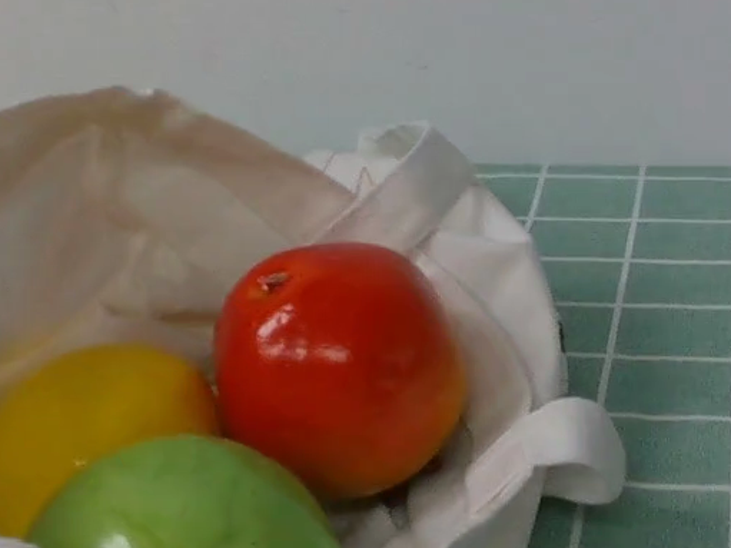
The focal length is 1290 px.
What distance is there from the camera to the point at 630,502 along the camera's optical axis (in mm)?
408

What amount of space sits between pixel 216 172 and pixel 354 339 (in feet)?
0.30

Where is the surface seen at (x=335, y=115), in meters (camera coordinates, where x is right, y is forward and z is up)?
(-0.015, 0.676, 0.081)

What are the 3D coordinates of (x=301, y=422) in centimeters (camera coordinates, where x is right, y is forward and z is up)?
(-1.8, 36.7, -4.2)

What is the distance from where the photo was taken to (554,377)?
0.41 m

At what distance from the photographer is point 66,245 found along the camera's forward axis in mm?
418

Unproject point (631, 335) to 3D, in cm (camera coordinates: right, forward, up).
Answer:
(10.4, 50.2, -2.4)

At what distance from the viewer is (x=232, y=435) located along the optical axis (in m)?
0.38

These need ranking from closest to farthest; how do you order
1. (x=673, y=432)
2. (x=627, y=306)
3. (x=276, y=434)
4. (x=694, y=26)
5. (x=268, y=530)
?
(x=268, y=530) → (x=276, y=434) → (x=673, y=432) → (x=627, y=306) → (x=694, y=26)

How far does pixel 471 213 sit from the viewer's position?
1.467ft

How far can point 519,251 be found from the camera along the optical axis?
0.43m

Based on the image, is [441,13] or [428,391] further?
[441,13]

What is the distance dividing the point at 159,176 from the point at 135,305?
43 millimetres

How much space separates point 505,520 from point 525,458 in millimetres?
29

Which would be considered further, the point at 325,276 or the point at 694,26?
the point at 694,26

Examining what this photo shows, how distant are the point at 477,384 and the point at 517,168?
27.0 centimetres

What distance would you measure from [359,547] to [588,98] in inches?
12.60

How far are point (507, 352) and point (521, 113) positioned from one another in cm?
26.1

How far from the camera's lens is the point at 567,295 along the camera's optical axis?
537 mm

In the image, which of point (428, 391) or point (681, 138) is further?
point (681, 138)

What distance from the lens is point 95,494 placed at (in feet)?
1.02

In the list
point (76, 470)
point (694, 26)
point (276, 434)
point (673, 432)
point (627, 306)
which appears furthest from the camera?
point (694, 26)

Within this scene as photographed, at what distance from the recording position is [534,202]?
622 mm
